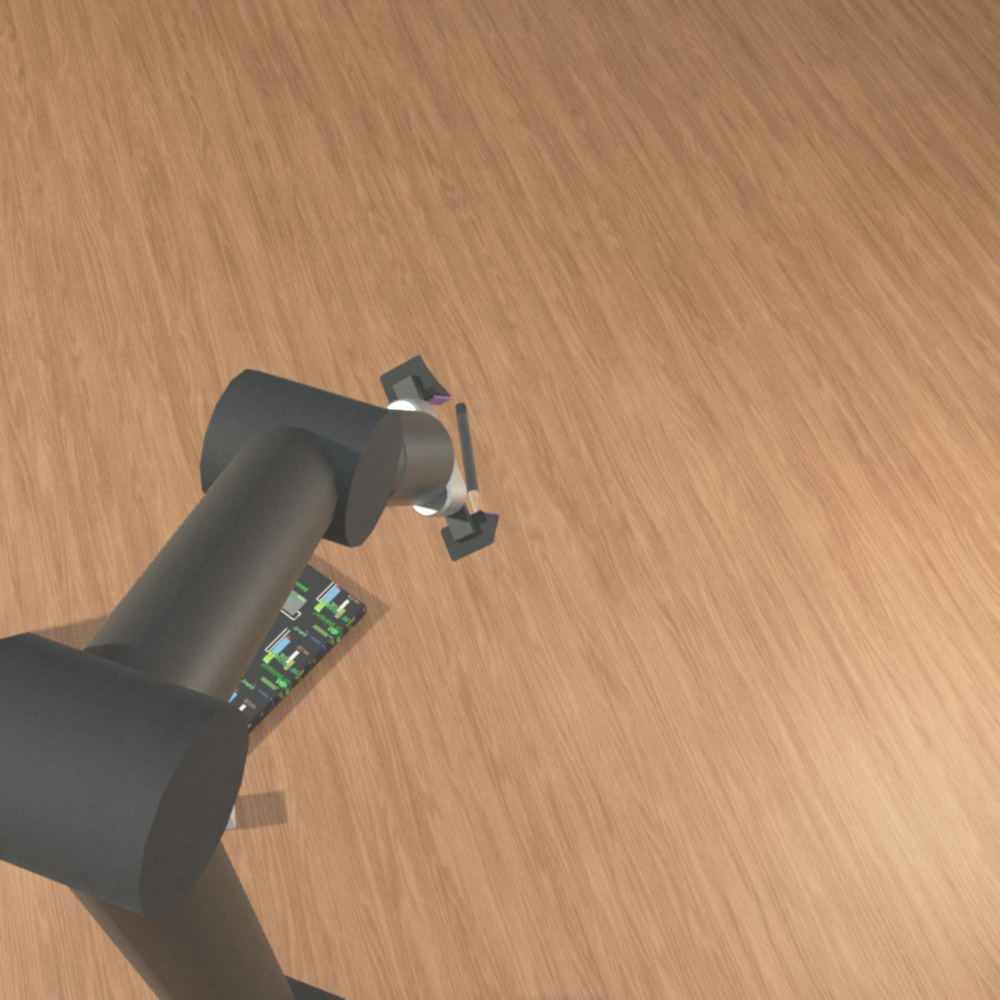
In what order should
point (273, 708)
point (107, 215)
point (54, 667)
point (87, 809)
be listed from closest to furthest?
point (87, 809) → point (54, 667) → point (273, 708) → point (107, 215)

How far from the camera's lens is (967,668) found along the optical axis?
132.5 cm

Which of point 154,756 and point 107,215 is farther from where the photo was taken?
point 107,215

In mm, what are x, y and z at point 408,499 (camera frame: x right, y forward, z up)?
(-66, 948, 0)

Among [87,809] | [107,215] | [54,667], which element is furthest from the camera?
[107,215]

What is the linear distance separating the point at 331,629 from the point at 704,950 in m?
0.47

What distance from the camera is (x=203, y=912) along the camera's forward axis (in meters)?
0.66

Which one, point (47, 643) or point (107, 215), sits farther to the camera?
point (107, 215)

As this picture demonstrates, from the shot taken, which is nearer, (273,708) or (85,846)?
(85,846)

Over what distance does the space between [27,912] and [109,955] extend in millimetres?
88

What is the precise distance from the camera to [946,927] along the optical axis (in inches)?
46.28

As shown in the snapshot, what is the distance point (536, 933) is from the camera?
45.99 inches

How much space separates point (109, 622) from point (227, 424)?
234 millimetres

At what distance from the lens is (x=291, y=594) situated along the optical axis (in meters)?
1.35

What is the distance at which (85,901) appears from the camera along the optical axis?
61.1cm

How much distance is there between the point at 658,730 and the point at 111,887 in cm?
82.4

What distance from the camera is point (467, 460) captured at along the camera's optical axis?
1.07 metres

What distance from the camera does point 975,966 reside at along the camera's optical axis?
45.52 inches

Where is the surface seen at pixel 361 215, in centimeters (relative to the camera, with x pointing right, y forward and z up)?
(-17.8, 168.9, 36.6)

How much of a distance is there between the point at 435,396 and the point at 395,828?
0.42 meters

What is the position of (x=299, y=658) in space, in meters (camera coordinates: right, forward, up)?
(-0.199, 1.304, -0.157)

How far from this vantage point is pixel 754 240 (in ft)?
5.48

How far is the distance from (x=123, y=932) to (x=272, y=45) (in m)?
1.53
